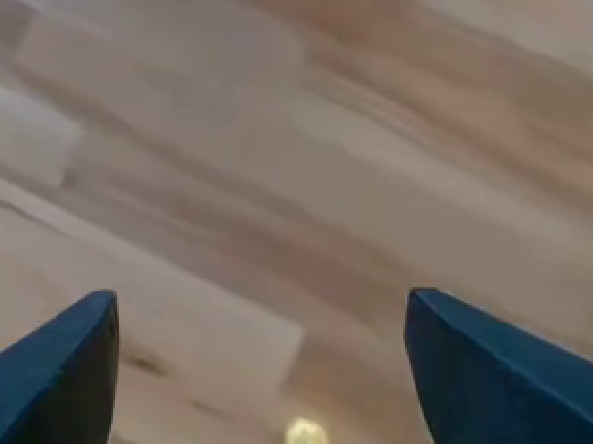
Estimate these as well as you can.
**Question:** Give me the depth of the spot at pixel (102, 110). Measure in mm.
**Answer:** 314 mm

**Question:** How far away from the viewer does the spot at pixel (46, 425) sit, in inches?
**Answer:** 2.6 in

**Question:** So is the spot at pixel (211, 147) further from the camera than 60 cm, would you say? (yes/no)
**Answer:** no

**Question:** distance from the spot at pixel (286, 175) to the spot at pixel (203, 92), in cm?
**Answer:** 5.9 cm

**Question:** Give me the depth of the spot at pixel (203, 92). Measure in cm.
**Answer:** 31.5 cm

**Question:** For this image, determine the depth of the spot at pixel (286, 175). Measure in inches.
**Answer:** 12.5 in

